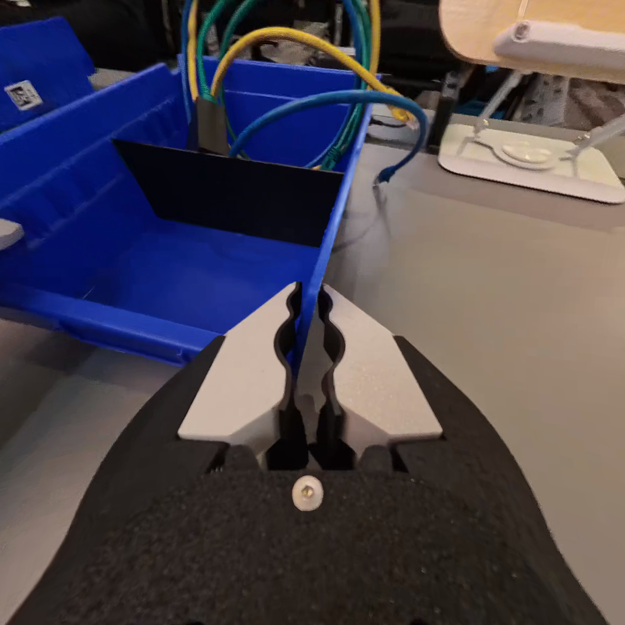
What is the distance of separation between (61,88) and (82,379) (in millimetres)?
602

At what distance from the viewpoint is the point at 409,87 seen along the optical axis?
4.660 ft

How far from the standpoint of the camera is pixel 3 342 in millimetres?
192

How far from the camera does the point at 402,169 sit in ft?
1.171

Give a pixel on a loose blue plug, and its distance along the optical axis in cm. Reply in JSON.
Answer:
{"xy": [387, 174], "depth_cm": 29.1}

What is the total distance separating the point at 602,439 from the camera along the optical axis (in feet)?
0.538

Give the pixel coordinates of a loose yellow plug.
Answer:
(404, 116)

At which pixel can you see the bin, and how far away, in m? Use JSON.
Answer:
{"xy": [118, 327], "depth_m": 0.137}

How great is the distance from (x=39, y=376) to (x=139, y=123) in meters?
0.225

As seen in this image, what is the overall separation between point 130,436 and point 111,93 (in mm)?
280

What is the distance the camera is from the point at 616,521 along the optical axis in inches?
5.54

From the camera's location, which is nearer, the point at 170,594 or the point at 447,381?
the point at 170,594

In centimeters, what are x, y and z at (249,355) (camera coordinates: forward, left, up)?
(8.7, 2.1, -1.4)

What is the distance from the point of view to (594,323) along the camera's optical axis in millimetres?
216

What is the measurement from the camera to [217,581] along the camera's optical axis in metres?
0.040

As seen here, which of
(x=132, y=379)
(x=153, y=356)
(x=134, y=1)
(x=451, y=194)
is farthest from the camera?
(x=134, y=1)

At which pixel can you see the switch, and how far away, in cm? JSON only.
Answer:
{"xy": [211, 125], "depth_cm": 22.0}

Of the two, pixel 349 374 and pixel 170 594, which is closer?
pixel 170 594

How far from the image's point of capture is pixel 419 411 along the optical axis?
6.9 cm

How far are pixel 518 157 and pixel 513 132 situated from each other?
4.92 inches

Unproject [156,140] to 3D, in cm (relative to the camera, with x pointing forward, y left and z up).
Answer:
(25.7, 15.4, 16.9)
